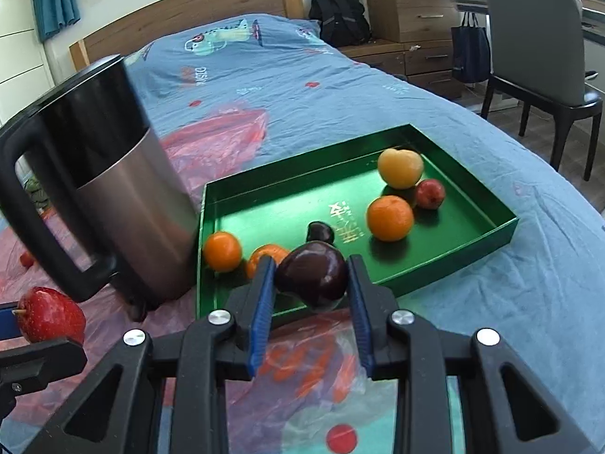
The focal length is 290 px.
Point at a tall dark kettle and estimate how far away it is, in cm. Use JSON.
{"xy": [88, 142], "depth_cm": 16.8}
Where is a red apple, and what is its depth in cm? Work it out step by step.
Position in the image: (430, 192)
Edge pixels: (430, 178), (430, 209)
Span in pixels = 209 - 178 = 31 px
Physical span ~ 3.2 cm
Depth = focal length * physical span / span in pixels = 290 * 3.2 / 31 = 29.9 cm
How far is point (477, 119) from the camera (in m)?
0.447
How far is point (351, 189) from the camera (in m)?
0.349
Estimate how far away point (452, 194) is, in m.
0.303
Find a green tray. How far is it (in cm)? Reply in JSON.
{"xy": [270, 202], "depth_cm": 35.9}
